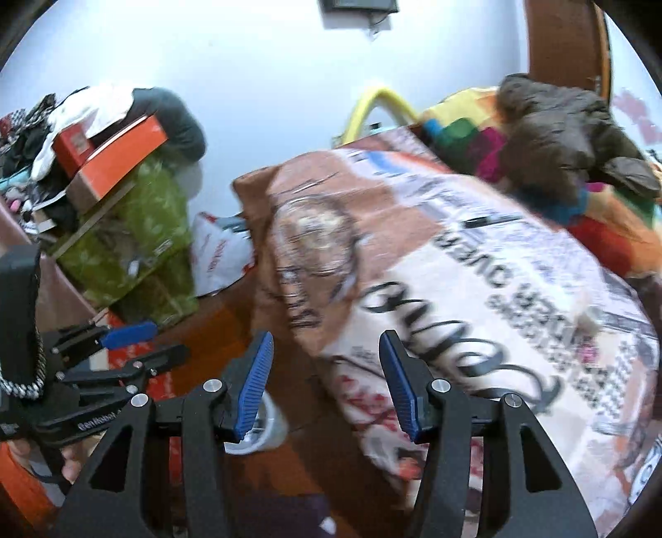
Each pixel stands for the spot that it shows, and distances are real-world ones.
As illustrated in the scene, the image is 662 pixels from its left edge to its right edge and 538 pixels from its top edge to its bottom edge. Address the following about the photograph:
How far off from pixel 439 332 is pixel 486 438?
0.663 ft

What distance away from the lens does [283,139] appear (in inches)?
42.24

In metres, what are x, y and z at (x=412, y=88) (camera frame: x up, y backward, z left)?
(1.097, -1.151, -0.526)

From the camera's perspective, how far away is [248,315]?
898mm

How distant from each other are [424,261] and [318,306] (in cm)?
16.3

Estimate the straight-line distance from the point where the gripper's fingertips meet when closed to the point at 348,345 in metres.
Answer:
0.184

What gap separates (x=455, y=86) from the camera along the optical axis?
1.237 metres

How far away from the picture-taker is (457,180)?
428 millimetres

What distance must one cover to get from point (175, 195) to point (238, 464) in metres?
0.869

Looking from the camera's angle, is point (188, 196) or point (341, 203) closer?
point (341, 203)

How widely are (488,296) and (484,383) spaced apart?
108 millimetres

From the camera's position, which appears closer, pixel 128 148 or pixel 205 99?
pixel 128 148

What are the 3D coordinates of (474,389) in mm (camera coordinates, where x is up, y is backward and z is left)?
(-116, -205, -152)

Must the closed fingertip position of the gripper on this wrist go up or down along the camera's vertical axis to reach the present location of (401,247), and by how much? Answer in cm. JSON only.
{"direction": "up", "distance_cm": 7.3}

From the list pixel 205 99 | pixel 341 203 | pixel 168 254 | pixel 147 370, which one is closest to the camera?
pixel 147 370

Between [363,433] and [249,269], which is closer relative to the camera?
[363,433]

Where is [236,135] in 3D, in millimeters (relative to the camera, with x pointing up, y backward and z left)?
(609, -958, 382)

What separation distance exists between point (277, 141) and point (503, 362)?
1.189m

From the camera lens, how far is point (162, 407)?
0.213 ft

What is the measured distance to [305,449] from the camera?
0.570 m

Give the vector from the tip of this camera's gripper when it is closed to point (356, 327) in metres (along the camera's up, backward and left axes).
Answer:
(-0.029, -0.174, -0.039)

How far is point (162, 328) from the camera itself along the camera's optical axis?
0.892 m

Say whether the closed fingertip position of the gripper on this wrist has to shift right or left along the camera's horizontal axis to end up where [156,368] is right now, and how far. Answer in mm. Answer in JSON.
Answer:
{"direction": "left", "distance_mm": 117}

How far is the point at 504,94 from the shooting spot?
452mm

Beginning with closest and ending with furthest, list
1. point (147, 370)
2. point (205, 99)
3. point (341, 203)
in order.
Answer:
point (147, 370), point (341, 203), point (205, 99)

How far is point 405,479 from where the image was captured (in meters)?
0.218

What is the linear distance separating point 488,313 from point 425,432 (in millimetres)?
243
